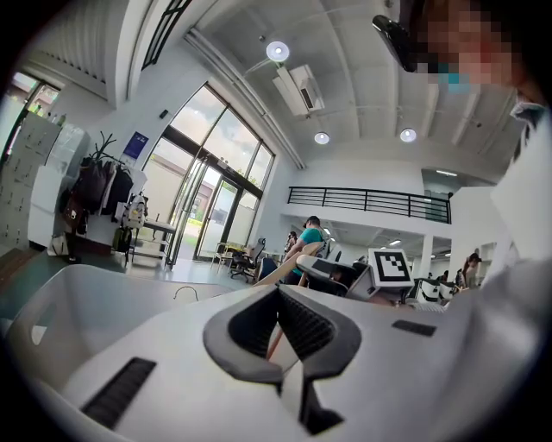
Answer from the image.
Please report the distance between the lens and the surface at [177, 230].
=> roughly 2.11 meters
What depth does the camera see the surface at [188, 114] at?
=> roughly 2.21 meters
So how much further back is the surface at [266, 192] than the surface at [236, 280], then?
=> roughly 1.84 meters
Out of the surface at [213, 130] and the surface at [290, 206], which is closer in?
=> the surface at [213, 130]
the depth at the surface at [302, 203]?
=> roughly 5.15 meters
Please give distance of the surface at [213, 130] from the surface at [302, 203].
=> roughly 3.95 meters
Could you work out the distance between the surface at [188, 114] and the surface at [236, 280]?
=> roughly 4.07 meters
